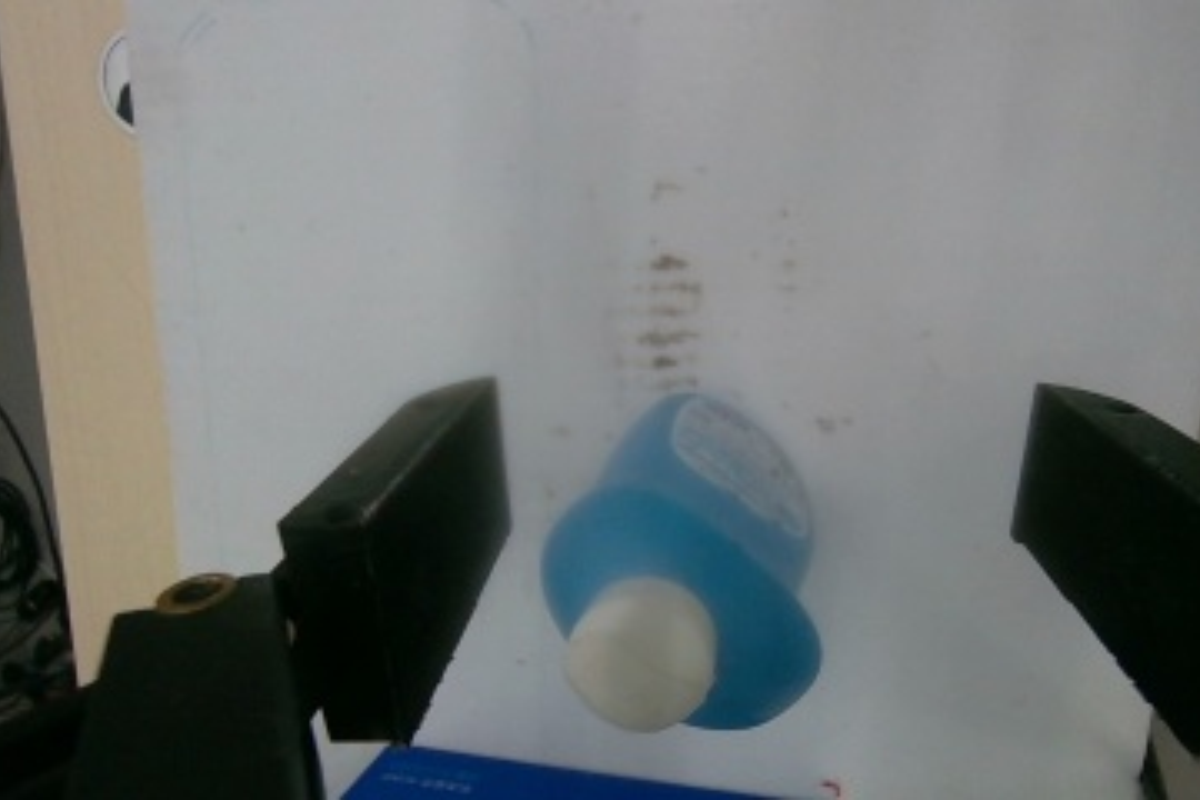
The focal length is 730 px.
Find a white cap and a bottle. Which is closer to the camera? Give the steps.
White cap: pixel (645, 635), depth ≈ 15.3 cm
Bottle: pixel (678, 551), depth ≈ 17.8 cm
Compare the depths: 15.3 < 17.8
Closer: white cap
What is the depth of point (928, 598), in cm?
34.2
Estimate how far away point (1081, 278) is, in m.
0.31
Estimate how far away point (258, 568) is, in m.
0.39
